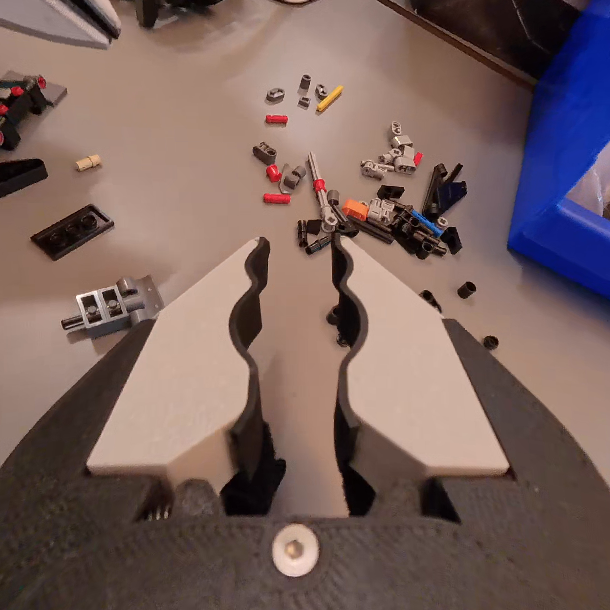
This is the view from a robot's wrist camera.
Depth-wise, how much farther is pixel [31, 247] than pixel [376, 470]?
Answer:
~10.2 centimeters
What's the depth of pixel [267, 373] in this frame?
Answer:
~17.8 centimeters
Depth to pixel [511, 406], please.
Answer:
~7.5 centimeters
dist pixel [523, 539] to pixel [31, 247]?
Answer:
~20.4 centimeters
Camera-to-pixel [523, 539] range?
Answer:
~5.7 centimeters
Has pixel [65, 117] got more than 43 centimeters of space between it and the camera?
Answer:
no
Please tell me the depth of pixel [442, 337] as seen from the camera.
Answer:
~9.0 centimeters
